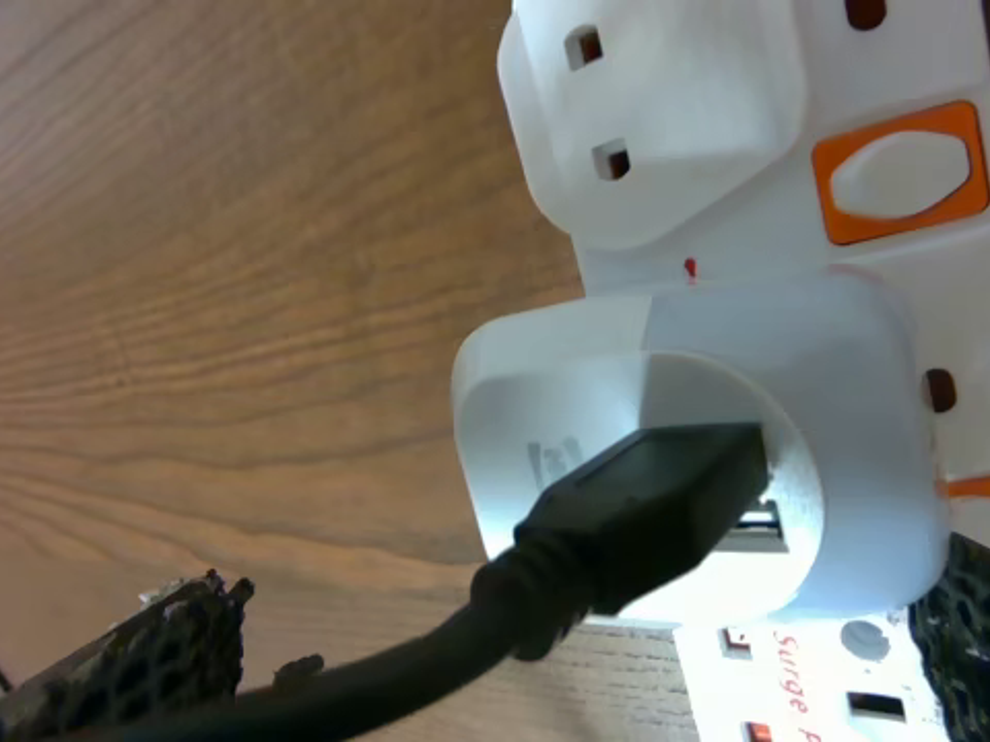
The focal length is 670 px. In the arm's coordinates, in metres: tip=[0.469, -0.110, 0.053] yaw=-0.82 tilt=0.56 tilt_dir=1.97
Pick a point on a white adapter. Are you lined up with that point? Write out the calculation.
White adapter: pixel (784, 357)
Where the gripper would land: (695, 463)
Offset right in the picture ≈ 0.028 m
Offset up in the picture ≈ 0.038 m
Picture right, in the arm's axes = (cos(yaw), sin(yaw)) = (cos(-0.82), sin(-0.82)) = (0.682, -0.731)
Picture up, in the arm's axes = (-sin(yaw), cos(yaw)) = (0.731, 0.682)
Move = offset right × picture right + offset up × picture up = 0.028 × (0.682, -0.731) + 0.038 × (0.731, 0.682) = (0.047, 0.005) m
Goal = tip + move = (0.469, -0.110) + (0.047, 0.005) = (0.516, -0.105) m
Distance to move = √(0.047² + 0.005²) = 0.047 m
Lined up (within 0.02 m)? 0.047 ≥ 0.02, so no
